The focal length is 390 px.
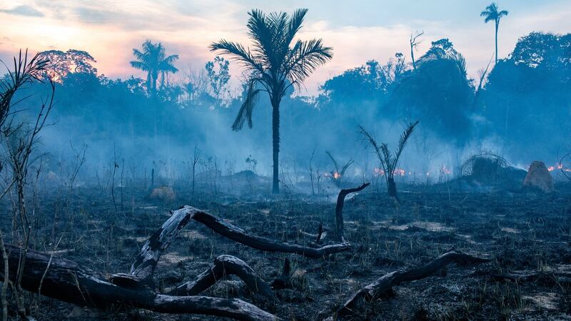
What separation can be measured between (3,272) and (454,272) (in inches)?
196

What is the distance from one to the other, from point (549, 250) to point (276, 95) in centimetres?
1147

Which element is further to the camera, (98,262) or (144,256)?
(98,262)

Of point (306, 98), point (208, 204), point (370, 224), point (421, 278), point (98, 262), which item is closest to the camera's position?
point (421, 278)

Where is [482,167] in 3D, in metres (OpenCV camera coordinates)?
(10.18, 0.35, 20.20)

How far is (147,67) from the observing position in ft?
168

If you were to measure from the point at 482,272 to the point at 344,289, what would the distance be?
5.47ft

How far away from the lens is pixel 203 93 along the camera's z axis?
50594 millimetres

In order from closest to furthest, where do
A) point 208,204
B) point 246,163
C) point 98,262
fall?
1. point 98,262
2. point 208,204
3. point 246,163

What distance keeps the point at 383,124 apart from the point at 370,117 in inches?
77.8

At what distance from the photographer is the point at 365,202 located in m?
13.8

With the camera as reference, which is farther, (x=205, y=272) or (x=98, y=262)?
(x=98, y=262)

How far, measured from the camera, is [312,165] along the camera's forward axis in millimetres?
33781

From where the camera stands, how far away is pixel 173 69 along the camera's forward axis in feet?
173

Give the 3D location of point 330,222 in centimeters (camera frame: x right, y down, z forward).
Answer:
(109, 153, 960)

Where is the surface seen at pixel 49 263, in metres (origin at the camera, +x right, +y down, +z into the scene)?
(-1.86, 0.81, 3.09)

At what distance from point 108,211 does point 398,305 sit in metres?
9.71

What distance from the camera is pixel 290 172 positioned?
1226 inches

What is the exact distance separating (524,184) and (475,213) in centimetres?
762

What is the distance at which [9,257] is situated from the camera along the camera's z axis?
11.0ft

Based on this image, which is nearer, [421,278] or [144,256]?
[144,256]

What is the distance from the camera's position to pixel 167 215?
36.5ft

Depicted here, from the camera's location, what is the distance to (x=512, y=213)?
37.9 feet
